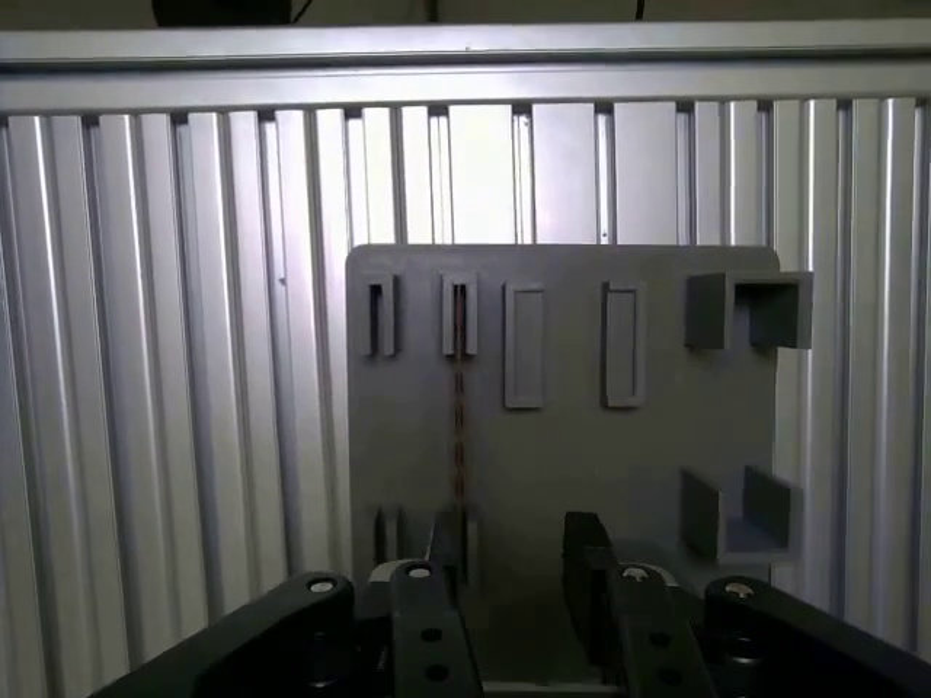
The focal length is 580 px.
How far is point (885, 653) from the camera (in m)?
0.09
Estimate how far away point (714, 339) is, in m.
0.24
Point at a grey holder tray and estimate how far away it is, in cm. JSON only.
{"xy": [621, 362], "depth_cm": 26.5}
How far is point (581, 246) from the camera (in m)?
0.27
